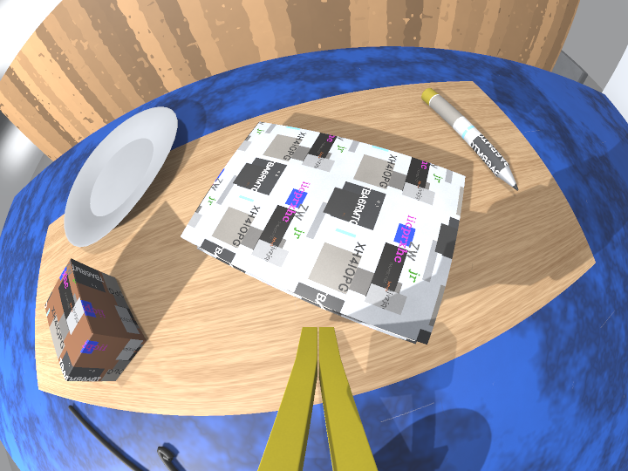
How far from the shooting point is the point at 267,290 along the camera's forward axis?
16.4 cm

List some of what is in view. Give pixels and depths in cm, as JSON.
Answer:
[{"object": "marker", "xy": [470, 136], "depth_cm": 18.1}, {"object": "book", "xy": [336, 226], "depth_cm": 14.9}, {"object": "plate", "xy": [118, 174], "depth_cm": 23.9}, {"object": "box", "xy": [92, 324], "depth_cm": 11.0}]

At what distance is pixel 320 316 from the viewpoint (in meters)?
0.153

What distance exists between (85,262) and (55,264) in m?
0.097

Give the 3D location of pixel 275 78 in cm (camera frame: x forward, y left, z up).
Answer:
(27.2, 5.0, 20.2)

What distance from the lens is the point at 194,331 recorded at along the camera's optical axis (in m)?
0.157

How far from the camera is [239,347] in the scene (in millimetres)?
150

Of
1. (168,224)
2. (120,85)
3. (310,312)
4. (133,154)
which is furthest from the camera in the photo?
(120,85)

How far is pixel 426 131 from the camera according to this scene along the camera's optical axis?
20.4cm

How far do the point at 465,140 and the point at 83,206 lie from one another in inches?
17.86

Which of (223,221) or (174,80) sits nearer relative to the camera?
(223,221)

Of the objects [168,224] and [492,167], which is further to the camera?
[168,224]

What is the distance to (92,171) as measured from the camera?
0.819 feet

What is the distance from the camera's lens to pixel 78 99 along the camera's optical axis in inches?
16.07

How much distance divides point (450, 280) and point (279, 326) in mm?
119

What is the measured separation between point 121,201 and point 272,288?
0.210 metres

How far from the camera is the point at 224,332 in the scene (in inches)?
6.09

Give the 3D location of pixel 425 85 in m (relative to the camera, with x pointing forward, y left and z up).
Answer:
(0.235, -0.132, 0.177)
